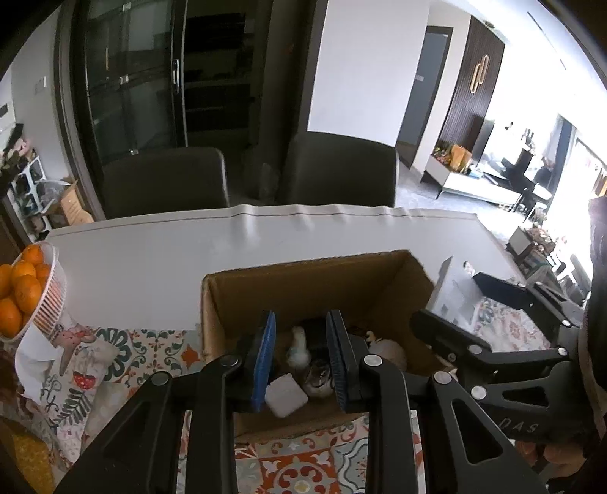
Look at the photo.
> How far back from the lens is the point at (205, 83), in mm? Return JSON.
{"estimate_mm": 2084}
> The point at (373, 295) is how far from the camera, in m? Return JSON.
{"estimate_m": 0.324}
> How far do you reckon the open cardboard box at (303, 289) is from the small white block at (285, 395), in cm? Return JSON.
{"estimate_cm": 12.9}
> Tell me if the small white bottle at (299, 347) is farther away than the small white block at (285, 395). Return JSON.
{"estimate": true}
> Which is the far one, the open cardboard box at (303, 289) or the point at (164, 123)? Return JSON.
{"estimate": "point at (164, 123)"}
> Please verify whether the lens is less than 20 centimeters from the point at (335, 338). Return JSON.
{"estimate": true}
